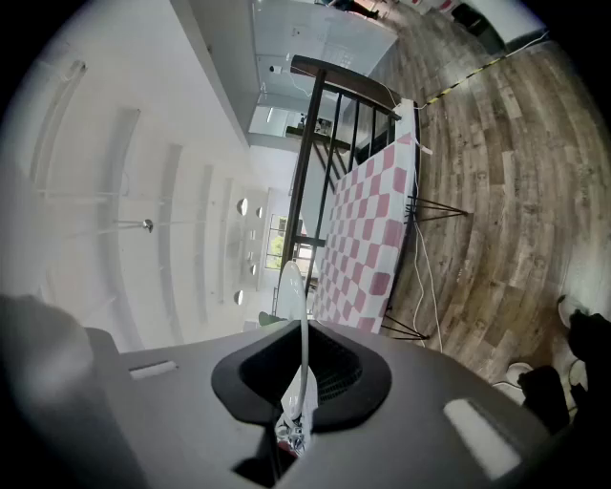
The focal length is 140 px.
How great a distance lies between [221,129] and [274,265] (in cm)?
550.7

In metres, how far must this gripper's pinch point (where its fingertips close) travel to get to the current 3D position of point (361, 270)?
0.482

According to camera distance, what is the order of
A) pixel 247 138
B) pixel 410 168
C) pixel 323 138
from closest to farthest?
pixel 410 168
pixel 323 138
pixel 247 138

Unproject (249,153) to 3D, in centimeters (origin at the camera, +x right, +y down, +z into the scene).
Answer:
(-146.7, -243.3, 322.7)

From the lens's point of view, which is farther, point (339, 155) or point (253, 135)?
point (253, 135)

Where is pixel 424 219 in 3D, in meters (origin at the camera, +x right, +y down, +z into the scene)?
(0.927, -0.221, 0.945)

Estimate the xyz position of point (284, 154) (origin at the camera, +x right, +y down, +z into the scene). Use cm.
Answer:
(-53.2, -231.5, 322.4)

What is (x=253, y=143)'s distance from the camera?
116.91 inches

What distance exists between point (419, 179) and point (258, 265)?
20.625 ft

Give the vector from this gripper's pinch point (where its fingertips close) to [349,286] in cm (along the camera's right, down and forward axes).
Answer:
(19.6, 11.5, 49.6)

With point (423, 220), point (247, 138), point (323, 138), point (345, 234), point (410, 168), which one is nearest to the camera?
point (410, 168)

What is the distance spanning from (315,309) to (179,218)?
12.284 feet

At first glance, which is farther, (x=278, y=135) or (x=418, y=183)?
(x=278, y=135)

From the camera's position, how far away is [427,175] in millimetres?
935

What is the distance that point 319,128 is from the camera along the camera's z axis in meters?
3.950

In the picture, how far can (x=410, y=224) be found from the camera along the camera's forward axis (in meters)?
1.099

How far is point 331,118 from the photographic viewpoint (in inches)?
123.08

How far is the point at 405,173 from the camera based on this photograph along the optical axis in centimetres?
39.2

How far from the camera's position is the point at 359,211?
0.611 meters

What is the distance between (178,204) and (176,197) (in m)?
0.194

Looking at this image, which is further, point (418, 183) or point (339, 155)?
point (339, 155)

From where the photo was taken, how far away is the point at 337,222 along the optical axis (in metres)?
0.856

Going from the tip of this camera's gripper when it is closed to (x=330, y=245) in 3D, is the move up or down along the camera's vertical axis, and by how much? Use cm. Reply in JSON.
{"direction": "up", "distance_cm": 6.1}

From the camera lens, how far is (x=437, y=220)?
83.6 centimetres

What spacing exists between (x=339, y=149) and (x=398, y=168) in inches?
99.67

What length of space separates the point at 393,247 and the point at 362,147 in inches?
105.44

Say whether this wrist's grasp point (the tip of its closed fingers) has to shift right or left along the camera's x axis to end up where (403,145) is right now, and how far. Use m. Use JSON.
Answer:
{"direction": "right", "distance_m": 0.334}
